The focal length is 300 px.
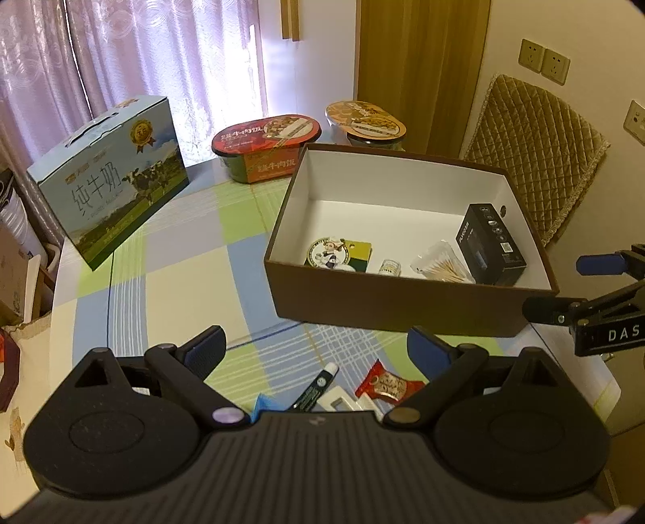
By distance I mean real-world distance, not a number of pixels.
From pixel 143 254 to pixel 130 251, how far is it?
30 millimetres

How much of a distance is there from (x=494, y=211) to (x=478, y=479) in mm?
443

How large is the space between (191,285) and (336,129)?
1.351 feet

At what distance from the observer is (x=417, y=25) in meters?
0.571

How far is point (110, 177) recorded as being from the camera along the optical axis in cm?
38.9

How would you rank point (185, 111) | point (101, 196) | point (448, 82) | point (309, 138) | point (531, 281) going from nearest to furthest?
point (531, 281) < point (101, 196) < point (309, 138) < point (448, 82) < point (185, 111)

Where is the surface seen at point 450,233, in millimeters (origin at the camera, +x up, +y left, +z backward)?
(38, -225, -474)

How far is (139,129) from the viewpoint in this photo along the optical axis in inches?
15.73

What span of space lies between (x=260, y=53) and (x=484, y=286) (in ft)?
4.458

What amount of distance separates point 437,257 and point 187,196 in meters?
0.469

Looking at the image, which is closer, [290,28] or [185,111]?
[290,28]

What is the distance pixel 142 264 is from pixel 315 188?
32.3 cm

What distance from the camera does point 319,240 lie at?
461 mm

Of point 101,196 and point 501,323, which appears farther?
point 101,196

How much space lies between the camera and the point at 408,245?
45.9 cm

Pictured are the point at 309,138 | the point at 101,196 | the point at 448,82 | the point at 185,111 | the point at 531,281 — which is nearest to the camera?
the point at 531,281

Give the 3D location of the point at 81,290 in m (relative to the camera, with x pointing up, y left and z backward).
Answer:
(-0.059, 0.405, -0.393)

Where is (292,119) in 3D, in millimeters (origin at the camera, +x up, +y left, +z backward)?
(272, 51, -556)

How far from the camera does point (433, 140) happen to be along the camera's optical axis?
0.915m

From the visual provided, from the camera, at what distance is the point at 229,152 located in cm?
48.4

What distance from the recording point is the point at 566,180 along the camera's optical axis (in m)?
0.587

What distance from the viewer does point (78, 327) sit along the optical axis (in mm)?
350

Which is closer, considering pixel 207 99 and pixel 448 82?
pixel 448 82
